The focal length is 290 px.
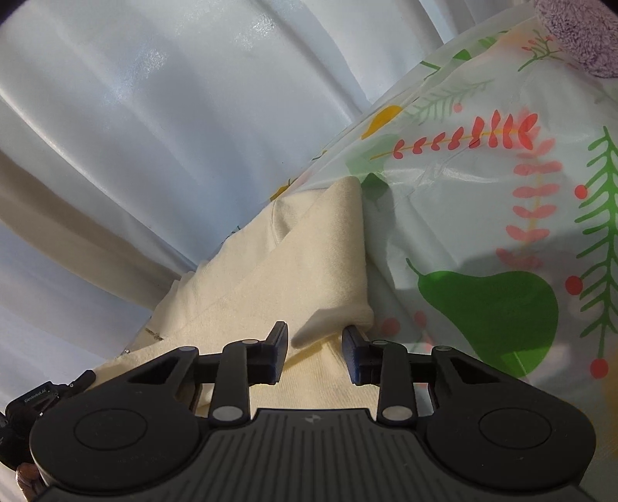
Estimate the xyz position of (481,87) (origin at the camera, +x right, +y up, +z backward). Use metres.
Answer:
(0.145, 0.150, -0.185)

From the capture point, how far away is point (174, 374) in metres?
0.070

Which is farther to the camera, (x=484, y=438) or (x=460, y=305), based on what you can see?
(x=460, y=305)

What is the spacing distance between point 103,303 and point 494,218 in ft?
1.831

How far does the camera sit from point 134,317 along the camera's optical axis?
0.450 m

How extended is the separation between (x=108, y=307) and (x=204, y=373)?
47.6cm

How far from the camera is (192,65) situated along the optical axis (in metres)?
0.257

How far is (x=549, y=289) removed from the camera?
10.8cm

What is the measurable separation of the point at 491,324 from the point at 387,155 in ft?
0.548

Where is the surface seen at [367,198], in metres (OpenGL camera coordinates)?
(0.043, 0.049, -0.221)

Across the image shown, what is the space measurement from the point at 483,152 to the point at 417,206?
0.067 metres

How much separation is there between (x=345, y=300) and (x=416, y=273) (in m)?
0.051

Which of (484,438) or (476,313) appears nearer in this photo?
(484,438)

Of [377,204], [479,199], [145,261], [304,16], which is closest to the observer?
[479,199]

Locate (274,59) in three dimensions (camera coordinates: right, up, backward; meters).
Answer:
(-0.046, 0.239, -0.281)

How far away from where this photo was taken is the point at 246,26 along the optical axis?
0.242m

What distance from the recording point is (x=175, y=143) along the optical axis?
0.312 metres

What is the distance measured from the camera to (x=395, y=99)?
0.965ft

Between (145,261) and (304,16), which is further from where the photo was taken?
(145,261)

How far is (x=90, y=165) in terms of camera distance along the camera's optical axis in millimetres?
273

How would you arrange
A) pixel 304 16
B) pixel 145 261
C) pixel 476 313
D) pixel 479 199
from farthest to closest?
pixel 145 261, pixel 304 16, pixel 479 199, pixel 476 313

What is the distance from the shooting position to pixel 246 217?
1.371 feet

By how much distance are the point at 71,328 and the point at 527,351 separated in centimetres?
66.4
